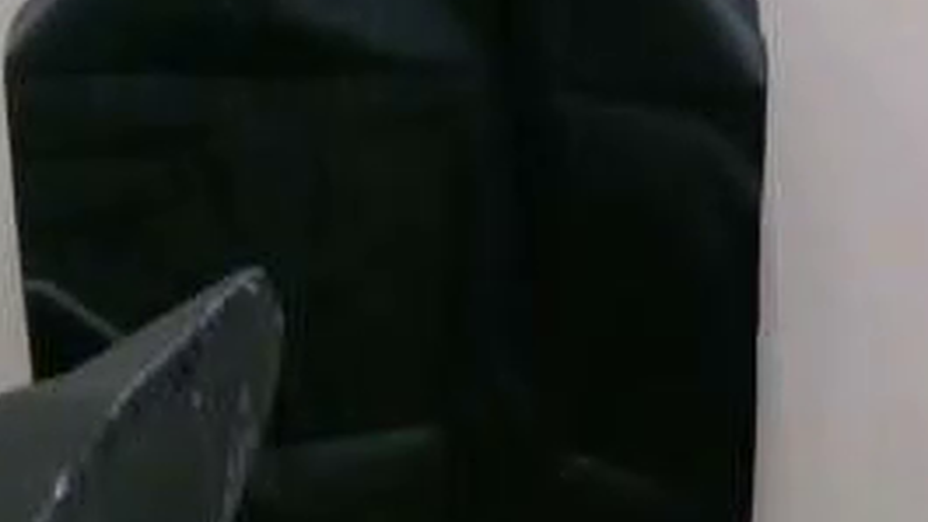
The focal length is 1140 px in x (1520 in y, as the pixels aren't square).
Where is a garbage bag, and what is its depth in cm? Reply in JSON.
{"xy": [400, 50], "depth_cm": 45.8}
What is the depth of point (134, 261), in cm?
45.1
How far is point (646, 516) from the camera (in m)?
0.474
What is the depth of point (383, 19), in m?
0.455
